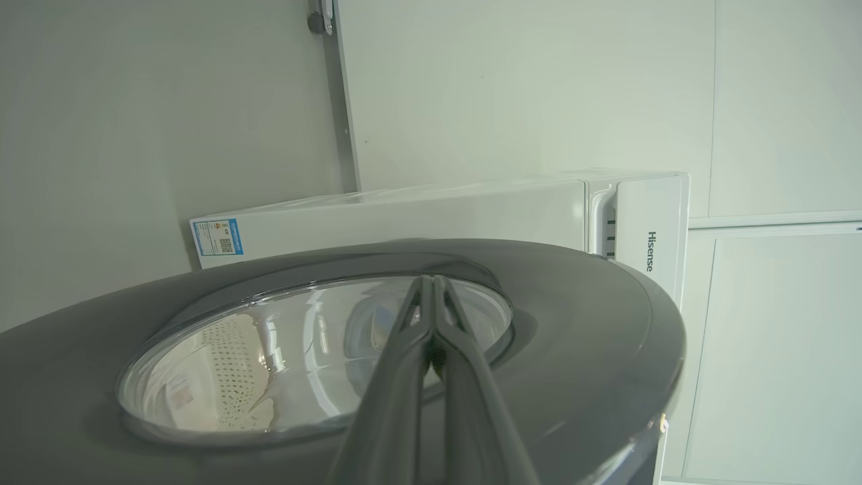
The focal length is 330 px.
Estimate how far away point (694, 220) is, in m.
0.879
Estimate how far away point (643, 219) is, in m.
0.385
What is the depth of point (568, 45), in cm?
88.0
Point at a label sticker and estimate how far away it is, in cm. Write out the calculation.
Pixel: (217, 233)
Endpoints: (216, 221), (220, 255)
Size in pixels = √((220 − 216)² + (255 − 221)²) = 34 px
Actual size ≈ 6.3 cm
Distance from the camera = focal length × actual size / size in pixels = 330 × 6.3 / 34 = 61.1 cm
